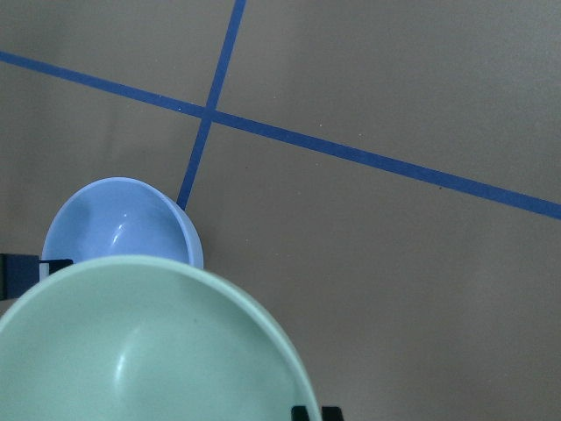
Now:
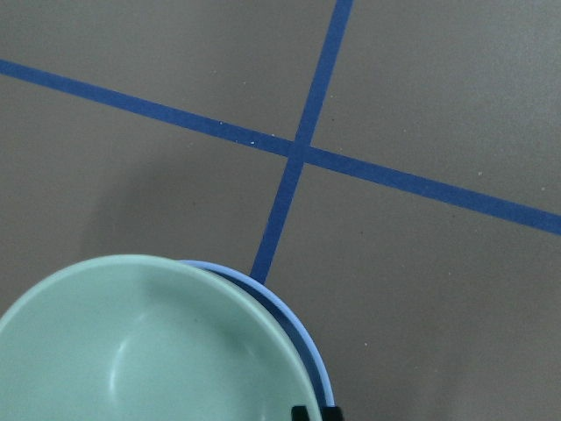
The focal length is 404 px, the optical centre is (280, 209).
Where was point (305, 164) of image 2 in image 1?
[212, 122]
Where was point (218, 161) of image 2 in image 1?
[158, 122]
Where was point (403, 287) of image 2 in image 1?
[271, 204]
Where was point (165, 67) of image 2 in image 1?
[124, 57]
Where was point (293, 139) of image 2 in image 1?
[205, 105]
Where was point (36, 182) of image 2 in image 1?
[46, 140]
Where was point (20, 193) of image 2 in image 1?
[36, 147]
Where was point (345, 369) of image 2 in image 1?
[235, 259]
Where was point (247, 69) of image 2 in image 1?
[176, 57]
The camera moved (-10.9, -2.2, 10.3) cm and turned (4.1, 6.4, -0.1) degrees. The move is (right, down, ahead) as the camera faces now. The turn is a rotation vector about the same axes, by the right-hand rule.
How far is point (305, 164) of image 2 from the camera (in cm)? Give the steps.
Match in image 1: (212, 122)
Lens distortion: small
Without the rotation = (212, 122) rotated by (-4.1, -6.4, 0.1) degrees = (166, 150)
Shift in x = 166 − 305 = -139 px
Pixels from centre = 166 − 280 = -114 px
Depth = (focal length × move right − pixels from centre × move ahead) ÷ shift = (404 × (-10.9) − (-114) × 10.3) ÷ (-139) = (-4403.6 − (-1174.2)) ÷ (-139) = -3229.4 ÷ (-139) = 23.2 cm
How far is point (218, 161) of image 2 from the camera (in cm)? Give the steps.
Match in image 1: (158, 122)
Lens distortion: small
Without the rotation = (158, 122) rotated by (-4.1, -6.4, 0.1) degrees = (109, 149)
Shift in x = 109 − 218 = -109 px
Pixels from centre = 109 − 280 = -171 px
Depth = (focal length × move right − pixels from centre × move ahead) ÷ shift = (404 × (-10.9) − (-171) × 10.3) ÷ (-109) = (-4403.6 − (-1761.3)) ÷ (-109) = -2642.3 ÷ (-109) = 24.2 cm
